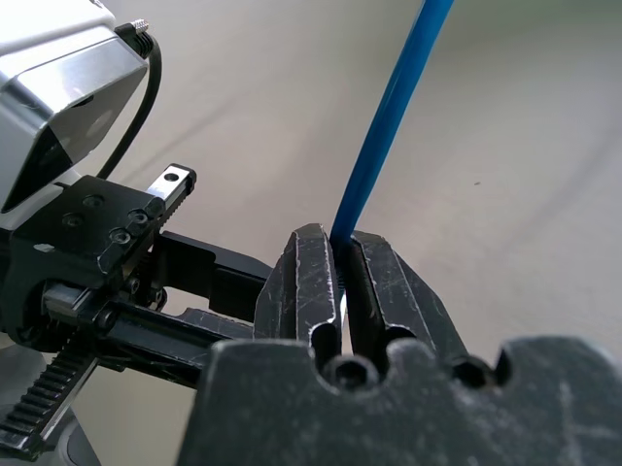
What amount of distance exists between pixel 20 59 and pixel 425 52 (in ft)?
0.264

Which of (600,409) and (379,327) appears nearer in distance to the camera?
(600,409)

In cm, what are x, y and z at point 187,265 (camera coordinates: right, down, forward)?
(-4.3, 1.2, 13.9)

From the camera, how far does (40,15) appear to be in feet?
0.268

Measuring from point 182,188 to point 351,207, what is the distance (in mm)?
87

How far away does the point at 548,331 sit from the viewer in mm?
119

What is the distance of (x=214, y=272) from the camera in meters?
0.136

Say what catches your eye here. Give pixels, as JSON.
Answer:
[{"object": "blue cable", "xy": [384, 127]}]

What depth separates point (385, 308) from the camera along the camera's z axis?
0.067 meters

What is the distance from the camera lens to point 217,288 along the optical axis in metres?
0.139

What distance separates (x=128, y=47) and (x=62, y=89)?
0.028m

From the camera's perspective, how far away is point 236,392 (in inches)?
1.80

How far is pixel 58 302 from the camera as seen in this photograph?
10.2 cm

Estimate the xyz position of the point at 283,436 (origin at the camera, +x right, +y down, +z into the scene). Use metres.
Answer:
(-0.002, 0.022, 0.041)

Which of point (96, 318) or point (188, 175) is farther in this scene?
point (188, 175)

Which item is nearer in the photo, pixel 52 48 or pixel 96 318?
pixel 52 48

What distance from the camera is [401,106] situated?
74mm
